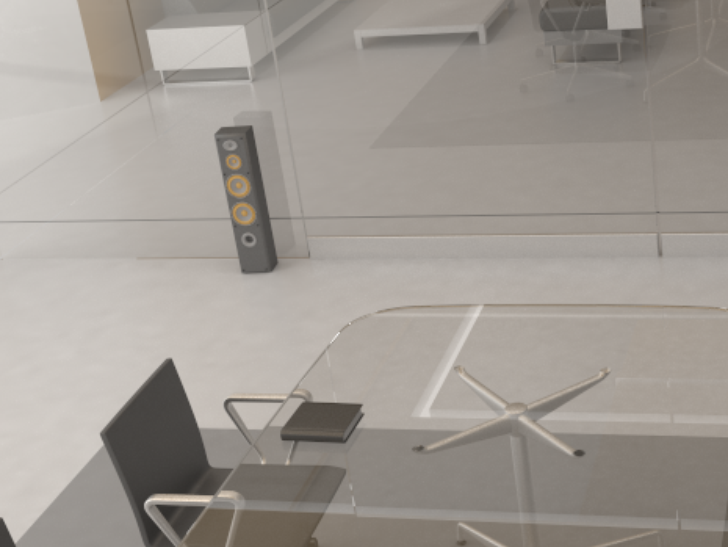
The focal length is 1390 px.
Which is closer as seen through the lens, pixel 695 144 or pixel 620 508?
pixel 620 508

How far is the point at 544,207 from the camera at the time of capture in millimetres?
6318

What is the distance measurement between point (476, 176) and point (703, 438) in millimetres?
3030

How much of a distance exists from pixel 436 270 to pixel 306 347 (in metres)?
0.84

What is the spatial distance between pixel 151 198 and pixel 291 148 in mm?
826

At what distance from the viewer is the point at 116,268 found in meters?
7.08

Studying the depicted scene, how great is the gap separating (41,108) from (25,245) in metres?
0.78

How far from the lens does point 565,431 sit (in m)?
3.61

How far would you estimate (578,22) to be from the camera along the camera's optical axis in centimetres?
590

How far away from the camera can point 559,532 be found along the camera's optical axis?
3214mm

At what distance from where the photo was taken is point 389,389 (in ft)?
13.0

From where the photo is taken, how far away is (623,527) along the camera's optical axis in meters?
3.19

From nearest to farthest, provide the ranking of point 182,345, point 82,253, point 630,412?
point 630,412, point 182,345, point 82,253

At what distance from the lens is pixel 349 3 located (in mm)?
6194

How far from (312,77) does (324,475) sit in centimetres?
314

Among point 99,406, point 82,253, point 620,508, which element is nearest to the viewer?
point 620,508

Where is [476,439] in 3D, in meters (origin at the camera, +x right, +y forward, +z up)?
(0.30, 3.65, -0.44)

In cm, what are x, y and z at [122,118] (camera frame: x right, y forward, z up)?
(-115, 683, 75)

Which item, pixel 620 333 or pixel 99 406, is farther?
pixel 99 406

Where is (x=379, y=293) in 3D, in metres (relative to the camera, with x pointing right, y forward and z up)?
(0.07, 6.33, -0.09)

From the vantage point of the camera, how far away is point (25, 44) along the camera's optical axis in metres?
6.82

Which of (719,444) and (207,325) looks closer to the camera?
(719,444)

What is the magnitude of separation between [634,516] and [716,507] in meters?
0.19
